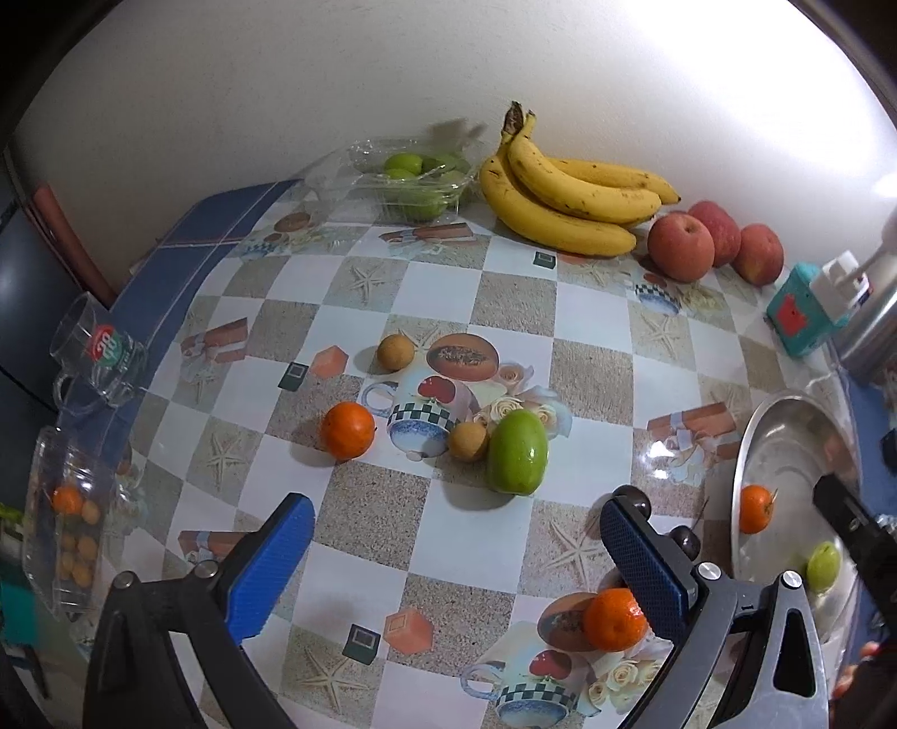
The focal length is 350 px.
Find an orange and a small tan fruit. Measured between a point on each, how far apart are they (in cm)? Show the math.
Orange: at (348, 429), depth ≈ 20.1 cm
Small tan fruit: at (468, 441), depth ≈ 20.4 cm
Difference in the image plane ≈ 7.3 cm
Depth difference = 20.4 - 20.1 = 0.3 cm
Straight-line distance = sqrt(difference in the image plane^2 + depth difference^2) = sqrt(7.3^2 + 0.3^2) = 7.3 cm
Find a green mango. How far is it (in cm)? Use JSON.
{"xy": [517, 452], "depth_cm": 18.7}
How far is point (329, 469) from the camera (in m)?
0.219
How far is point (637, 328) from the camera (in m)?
0.258
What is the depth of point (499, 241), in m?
0.312
